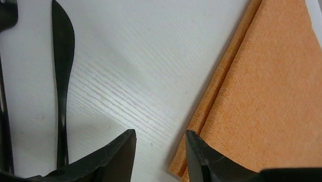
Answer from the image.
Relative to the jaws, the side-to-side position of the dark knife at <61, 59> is 7.6 centimeters left.
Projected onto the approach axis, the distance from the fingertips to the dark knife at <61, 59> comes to 4.7 centimeters.
